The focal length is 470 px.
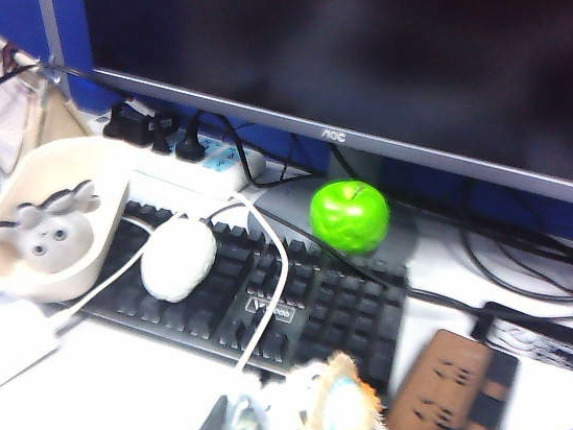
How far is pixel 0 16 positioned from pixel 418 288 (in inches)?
26.71

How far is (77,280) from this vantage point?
381 millimetres

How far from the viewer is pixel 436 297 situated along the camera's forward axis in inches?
18.14

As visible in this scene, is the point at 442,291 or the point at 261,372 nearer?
the point at 261,372

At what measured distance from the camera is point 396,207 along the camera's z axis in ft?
1.954

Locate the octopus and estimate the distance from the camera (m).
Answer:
[47, 234], 0.396 m

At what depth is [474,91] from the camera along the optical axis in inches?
15.13

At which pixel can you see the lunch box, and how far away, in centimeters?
[102, 170], 50.6 centimeters

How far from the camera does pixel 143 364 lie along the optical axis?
390 mm

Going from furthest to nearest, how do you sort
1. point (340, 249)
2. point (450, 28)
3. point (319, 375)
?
point (340, 249), point (450, 28), point (319, 375)

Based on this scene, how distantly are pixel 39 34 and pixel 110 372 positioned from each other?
23.46 inches

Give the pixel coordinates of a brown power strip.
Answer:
(437, 393)

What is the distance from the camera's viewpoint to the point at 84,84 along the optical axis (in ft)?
2.563

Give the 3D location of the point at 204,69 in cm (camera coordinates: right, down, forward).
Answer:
(-8.6, -15.1, 49.1)

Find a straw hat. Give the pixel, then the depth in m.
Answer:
(338,416), 0.295 m

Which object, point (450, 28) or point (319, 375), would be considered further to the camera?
point (450, 28)

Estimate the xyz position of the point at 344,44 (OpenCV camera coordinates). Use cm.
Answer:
(5.0, -14.7, 41.1)

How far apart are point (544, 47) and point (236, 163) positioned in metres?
0.376

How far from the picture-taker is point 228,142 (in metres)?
0.671

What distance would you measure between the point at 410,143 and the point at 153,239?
242 mm

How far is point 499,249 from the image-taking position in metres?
0.544
